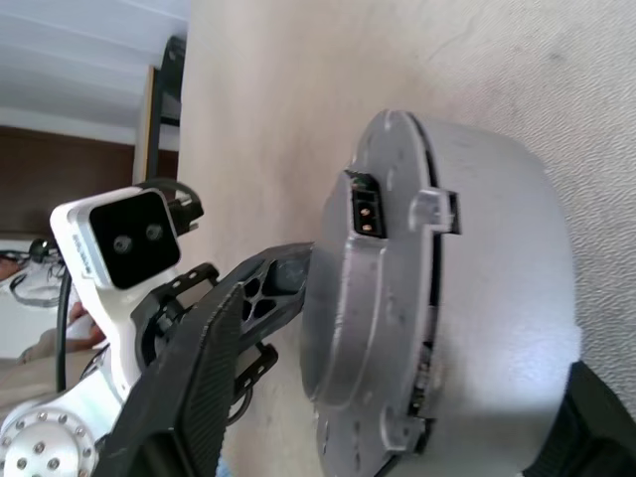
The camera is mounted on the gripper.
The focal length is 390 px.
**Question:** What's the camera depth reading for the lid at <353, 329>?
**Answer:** 8.1 cm

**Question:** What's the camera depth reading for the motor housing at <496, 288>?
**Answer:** 6.4 cm

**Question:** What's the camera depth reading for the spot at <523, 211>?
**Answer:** 7.0 cm

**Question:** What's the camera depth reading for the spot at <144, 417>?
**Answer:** 6.2 cm

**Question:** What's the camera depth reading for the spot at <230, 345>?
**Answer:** 8.9 cm

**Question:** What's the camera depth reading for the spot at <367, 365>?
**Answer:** 8.1 cm

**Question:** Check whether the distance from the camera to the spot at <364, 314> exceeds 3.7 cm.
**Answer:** yes

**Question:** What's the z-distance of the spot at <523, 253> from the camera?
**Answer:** 6.7 cm

